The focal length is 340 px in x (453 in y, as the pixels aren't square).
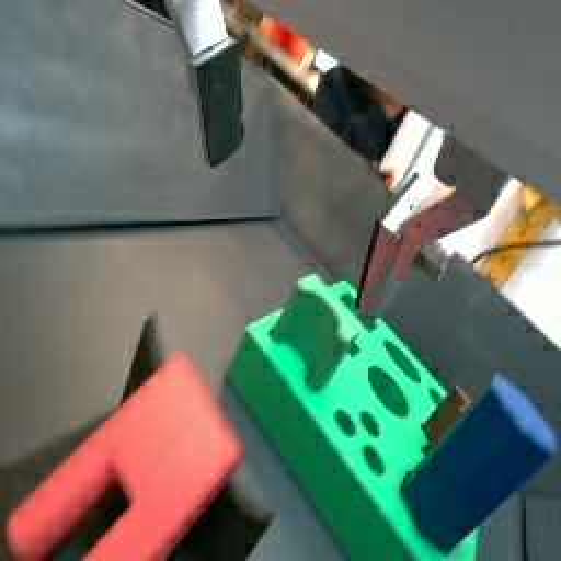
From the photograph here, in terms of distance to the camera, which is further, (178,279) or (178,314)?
(178,279)

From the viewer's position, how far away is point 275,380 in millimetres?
301

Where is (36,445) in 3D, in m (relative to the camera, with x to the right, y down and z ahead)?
(-0.151, 0.079, 0.214)

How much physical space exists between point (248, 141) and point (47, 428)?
1.500ft

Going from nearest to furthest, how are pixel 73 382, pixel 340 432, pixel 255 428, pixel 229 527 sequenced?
pixel 229 527 < pixel 73 382 < pixel 340 432 < pixel 255 428

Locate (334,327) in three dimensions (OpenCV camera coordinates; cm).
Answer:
(5.2, 3.1, 29.9)

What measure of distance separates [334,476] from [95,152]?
1.125ft

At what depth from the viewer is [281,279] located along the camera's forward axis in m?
0.512

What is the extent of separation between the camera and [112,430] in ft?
0.597

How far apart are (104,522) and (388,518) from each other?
19.7 centimetres

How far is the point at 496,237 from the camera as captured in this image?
1.794ft

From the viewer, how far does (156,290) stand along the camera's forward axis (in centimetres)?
35.9

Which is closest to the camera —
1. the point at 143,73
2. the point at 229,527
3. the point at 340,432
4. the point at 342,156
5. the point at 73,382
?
the point at 229,527

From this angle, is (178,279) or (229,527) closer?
(229,527)

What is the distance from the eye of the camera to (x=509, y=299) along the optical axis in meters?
0.529

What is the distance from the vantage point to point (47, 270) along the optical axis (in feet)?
0.992

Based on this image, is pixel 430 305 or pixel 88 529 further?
pixel 430 305

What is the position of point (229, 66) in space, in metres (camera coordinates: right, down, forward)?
(-0.019, -0.066, 0.141)

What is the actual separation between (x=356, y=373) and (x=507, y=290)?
337mm

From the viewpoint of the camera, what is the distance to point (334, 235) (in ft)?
1.980

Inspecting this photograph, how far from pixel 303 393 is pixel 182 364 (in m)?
0.128

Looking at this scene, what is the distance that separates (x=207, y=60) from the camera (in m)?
0.135

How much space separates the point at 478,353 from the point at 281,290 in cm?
30.0
